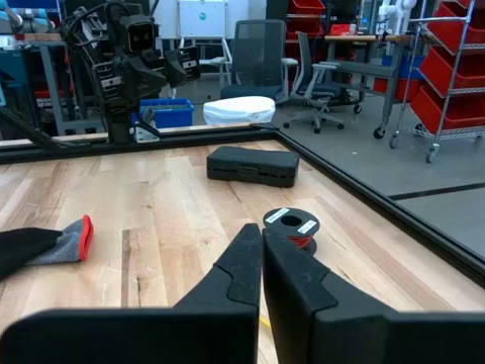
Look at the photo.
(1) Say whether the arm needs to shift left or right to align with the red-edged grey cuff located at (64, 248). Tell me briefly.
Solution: From what I can see, left.
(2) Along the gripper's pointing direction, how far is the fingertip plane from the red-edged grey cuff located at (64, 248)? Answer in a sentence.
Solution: It's 23.0 cm.
